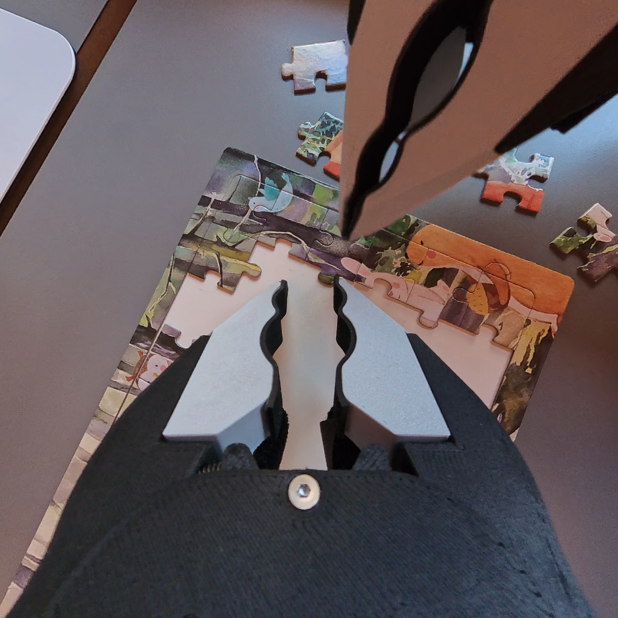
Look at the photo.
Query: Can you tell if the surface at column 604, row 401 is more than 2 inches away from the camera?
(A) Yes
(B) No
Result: A
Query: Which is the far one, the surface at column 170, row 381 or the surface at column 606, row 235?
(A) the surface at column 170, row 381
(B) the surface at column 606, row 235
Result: B
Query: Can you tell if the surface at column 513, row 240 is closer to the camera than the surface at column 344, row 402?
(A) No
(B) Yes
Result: A
